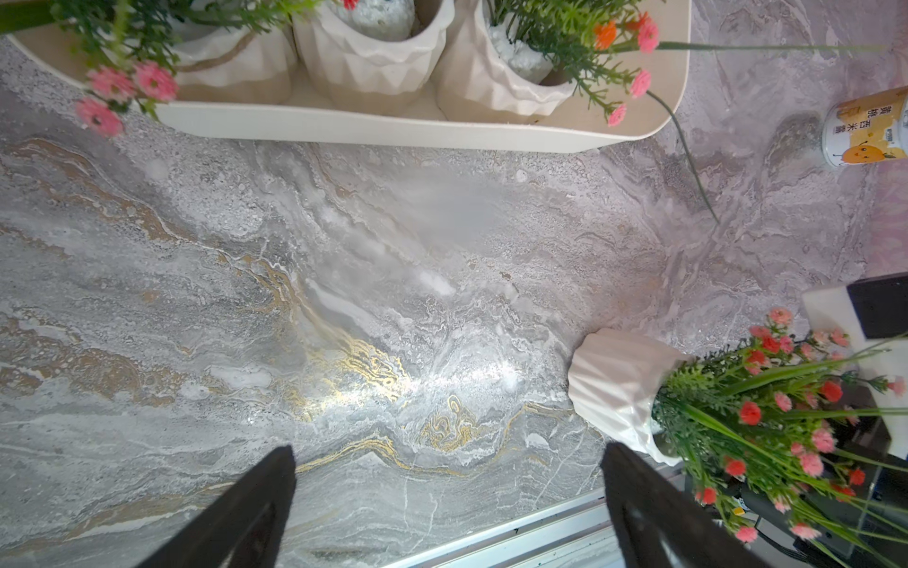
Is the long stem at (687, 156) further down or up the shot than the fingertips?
Up.
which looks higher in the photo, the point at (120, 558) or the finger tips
The finger tips.
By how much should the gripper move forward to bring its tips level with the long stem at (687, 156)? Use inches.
About 11.3 inches.
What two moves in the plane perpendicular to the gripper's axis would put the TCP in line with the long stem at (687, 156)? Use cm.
24.8 centimeters to the right and 4.5 centimeters up.
